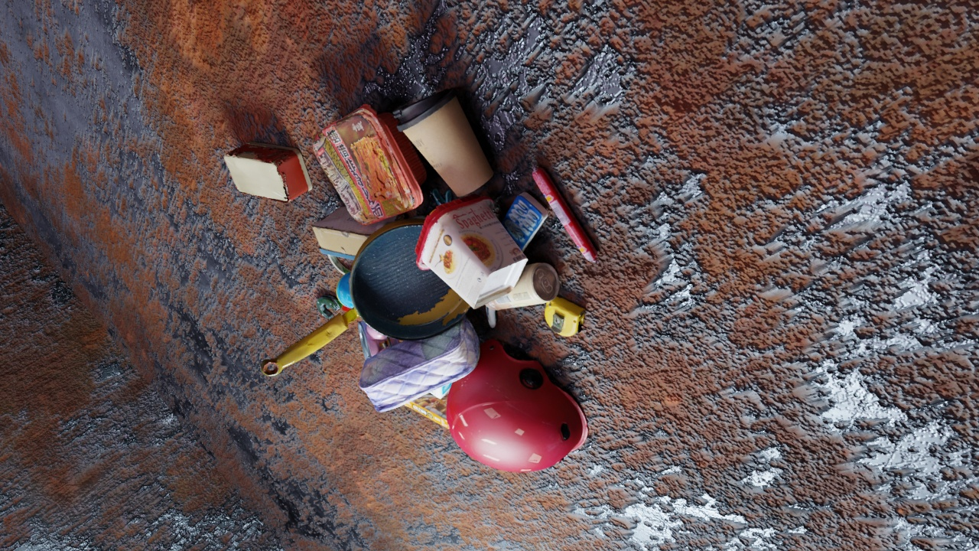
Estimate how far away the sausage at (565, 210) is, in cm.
92.2
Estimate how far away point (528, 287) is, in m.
0.995
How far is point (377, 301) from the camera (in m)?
1.026
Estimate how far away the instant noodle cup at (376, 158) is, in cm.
106.7
